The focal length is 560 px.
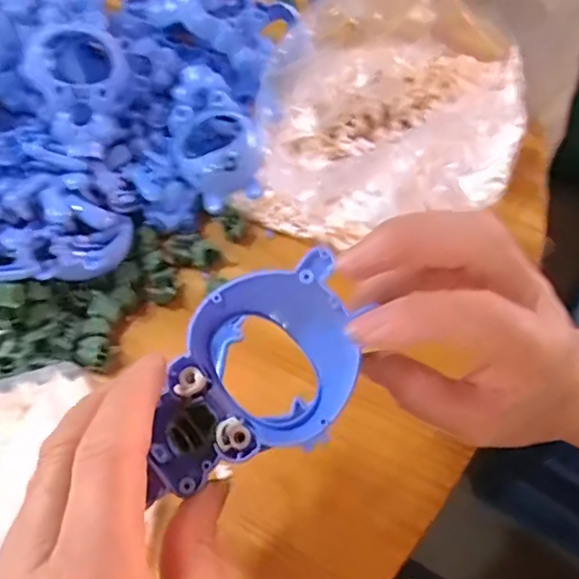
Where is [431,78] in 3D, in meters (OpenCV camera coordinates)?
(0.117, -0.174, 0.463)

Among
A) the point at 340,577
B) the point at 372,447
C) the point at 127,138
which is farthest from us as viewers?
the point at 127,138

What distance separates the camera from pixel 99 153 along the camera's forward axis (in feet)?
1.221

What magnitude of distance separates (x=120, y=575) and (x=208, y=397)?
0.245 ft

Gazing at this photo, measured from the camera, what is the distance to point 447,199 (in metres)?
0.360

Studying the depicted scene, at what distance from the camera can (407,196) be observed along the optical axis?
36.4cm

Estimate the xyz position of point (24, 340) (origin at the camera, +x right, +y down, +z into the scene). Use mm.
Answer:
(-154, 30, 324)

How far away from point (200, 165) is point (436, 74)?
0.219 metres

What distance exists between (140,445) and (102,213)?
0.238 m

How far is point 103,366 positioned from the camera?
32.7 cm

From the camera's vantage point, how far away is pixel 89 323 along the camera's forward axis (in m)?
0.336

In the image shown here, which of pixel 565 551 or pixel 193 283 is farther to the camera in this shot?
pixel 565 551

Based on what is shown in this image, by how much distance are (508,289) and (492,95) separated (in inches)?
11.02

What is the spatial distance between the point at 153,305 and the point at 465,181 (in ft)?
0.696

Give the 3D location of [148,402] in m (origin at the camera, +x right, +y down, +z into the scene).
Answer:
(-0.041, 0.033, 0.164)

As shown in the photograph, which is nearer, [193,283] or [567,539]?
[193,283]

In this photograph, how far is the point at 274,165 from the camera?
14.87 inches

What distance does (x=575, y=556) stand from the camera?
986 mm

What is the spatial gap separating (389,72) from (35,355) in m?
0.342

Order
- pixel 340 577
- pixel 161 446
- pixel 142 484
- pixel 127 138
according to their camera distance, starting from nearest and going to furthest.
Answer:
1. pixel 142 484
2. pixel 161 446
3. pixel 340 577
4. pixel 127 138

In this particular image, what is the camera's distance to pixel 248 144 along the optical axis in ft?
1.246

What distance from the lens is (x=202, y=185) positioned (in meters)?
0.382

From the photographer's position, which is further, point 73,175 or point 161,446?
point 73,175
